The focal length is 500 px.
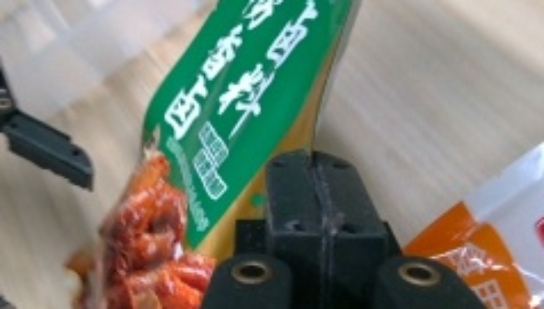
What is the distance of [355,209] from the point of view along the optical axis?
3.29 inches

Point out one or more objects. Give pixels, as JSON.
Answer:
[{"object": "packet", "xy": [275, 51]}]

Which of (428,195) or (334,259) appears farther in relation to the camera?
(428,195)

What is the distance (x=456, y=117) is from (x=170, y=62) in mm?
171

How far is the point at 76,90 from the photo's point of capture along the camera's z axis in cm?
30.2

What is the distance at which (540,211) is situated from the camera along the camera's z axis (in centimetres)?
18.7

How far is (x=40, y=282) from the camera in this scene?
258 mm

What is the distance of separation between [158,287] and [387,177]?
12.4 cm

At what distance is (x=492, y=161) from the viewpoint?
233 millimetres

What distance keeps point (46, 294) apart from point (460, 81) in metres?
0.240

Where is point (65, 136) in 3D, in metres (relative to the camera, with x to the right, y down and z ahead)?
(-0.086, -0.008, 0.204)

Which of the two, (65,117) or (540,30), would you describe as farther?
(65,117)

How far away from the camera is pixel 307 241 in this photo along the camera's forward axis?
77mm

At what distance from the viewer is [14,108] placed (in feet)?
0.654

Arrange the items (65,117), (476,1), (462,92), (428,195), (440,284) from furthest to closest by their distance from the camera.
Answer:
(65,117)
(476,1)
(462,92)
(428,195)
(440,284)

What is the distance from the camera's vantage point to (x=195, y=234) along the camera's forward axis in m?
0.168

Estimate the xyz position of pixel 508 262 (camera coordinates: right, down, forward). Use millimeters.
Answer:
(84, 38, 179)
